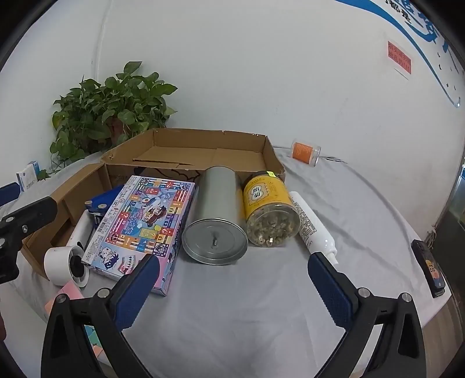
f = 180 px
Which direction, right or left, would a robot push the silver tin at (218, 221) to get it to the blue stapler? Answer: Left
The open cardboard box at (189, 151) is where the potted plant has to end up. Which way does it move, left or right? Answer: Right
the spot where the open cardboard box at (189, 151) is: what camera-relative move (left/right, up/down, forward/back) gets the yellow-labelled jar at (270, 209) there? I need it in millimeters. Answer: 209 millimeters left, then 191 millimeters up, then 371 millimeters forward
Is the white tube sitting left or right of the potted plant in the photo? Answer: Right
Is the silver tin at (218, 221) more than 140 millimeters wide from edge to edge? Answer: No
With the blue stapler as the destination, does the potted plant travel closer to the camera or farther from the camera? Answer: Closer
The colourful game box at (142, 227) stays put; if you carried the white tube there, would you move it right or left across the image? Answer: Left
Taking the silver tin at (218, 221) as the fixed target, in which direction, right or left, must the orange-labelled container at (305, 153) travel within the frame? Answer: Left
